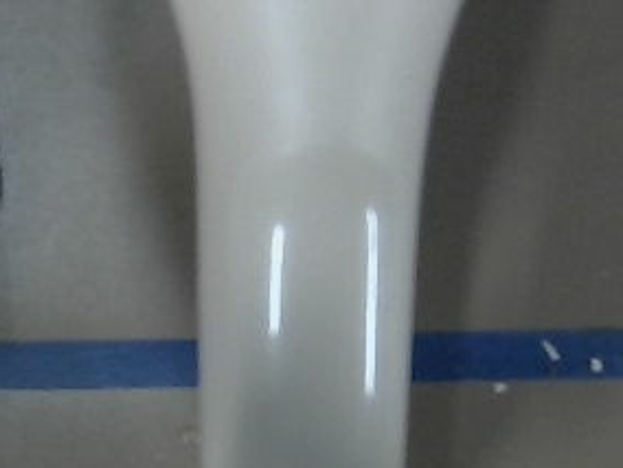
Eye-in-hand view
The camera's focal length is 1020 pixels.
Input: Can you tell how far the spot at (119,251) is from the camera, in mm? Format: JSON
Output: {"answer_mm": 157}
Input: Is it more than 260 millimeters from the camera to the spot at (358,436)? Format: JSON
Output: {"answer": false}
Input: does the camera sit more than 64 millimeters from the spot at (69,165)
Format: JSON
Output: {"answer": true}
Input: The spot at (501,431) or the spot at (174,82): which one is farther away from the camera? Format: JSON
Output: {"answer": "spot at (501,431)"}
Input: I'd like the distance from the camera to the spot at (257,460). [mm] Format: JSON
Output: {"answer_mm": 114}
